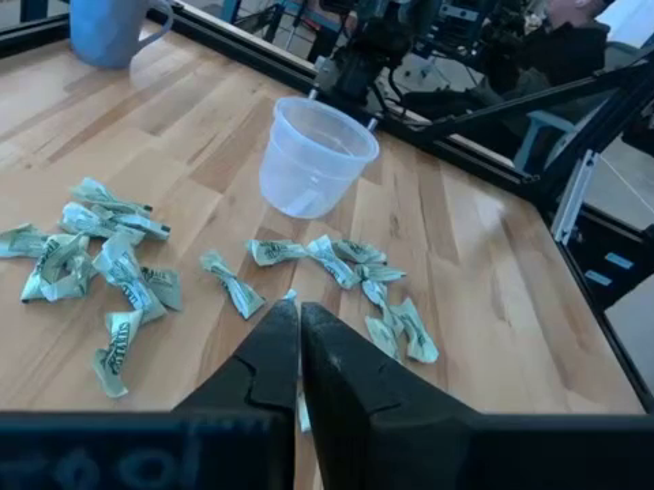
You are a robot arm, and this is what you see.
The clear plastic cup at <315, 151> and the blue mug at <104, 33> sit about 12 inches from each other.
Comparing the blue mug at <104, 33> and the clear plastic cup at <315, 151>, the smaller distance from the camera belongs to the clear plastic cup.
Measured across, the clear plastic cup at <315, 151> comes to 4 inches.
